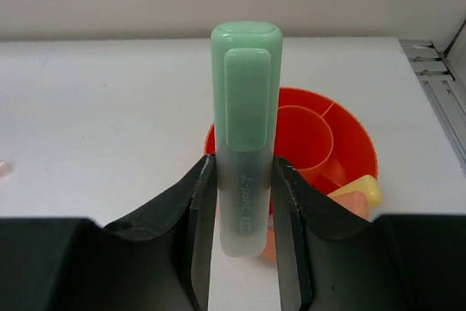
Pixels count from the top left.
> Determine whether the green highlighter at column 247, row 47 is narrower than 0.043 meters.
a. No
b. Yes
b
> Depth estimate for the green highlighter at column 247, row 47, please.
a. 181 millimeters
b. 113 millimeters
b
